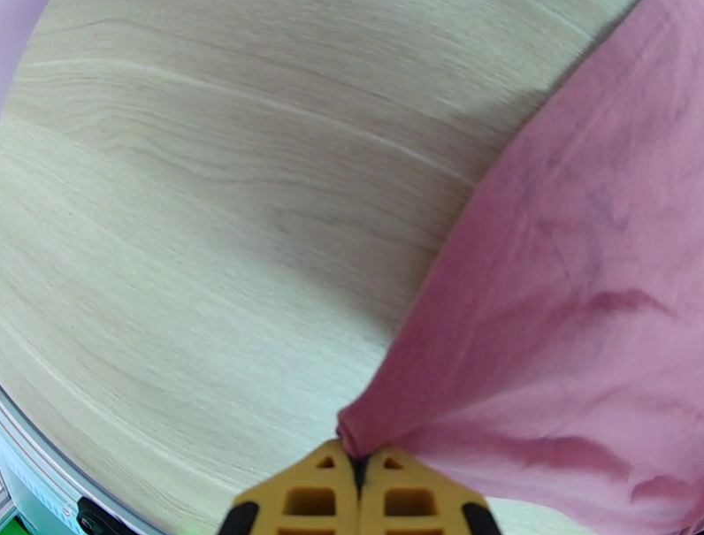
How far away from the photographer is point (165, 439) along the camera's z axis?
0.536 feet

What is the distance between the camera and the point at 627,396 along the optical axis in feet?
0.443

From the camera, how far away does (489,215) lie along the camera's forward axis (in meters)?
0.129

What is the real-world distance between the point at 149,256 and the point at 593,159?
0.624 feet

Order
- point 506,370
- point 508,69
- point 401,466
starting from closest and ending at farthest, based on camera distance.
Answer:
1. point 401,466
2. point 508,69
3. point 506,370

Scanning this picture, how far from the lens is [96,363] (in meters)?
0.160

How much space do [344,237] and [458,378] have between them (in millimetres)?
71

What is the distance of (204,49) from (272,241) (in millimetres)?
90

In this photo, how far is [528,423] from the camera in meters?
0.141

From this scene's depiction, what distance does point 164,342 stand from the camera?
15.2 centimetres

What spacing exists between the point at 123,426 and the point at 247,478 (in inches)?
3.14

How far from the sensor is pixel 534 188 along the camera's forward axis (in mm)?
126

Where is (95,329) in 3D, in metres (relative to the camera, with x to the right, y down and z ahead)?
(-0.134, 0.031, 0.156)

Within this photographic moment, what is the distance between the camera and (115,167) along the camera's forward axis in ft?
0.456

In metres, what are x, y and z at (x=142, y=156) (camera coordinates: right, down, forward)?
(-0.091, -0.049, 0.137)

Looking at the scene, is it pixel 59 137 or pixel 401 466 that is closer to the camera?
pixel 401 466

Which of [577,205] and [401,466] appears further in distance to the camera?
[577,205]

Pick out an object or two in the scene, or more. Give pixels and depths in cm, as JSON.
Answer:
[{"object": "red cloth", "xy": [564, 308], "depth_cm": 13.3}]
